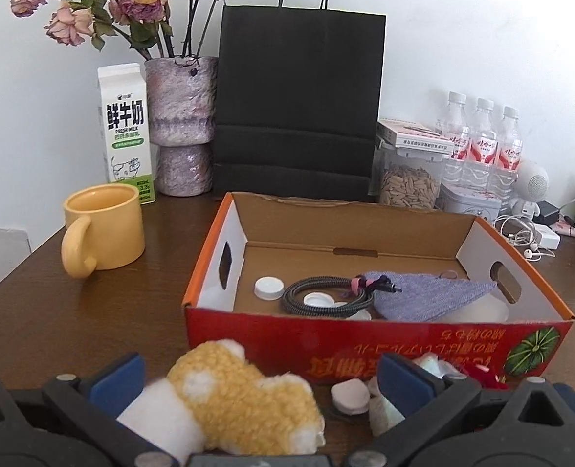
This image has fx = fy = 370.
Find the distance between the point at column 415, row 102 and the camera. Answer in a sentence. Along the camera's viewing axis, the point at column 415, row 102 is 620 millimetres out.
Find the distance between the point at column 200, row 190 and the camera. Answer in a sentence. Along the camera's viewing axis, the point at column 200, row 190 is 616 millimetres out.
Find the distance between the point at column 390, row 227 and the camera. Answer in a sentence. Along the camera's viewing axis, the point at column 390, row 227 is 447 millimetres out.
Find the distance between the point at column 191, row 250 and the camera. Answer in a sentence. Along the camera's viewing axis, the point at column 191, row 250 is 443 millimetres out.
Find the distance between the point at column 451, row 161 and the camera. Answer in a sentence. Along the camera's viewing axis, the point at column 451, row 161 is 612 millimetres out.
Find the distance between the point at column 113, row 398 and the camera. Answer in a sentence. Along the camera's viewing axis, the point at column 113, row 398 is 98 millimetres out.
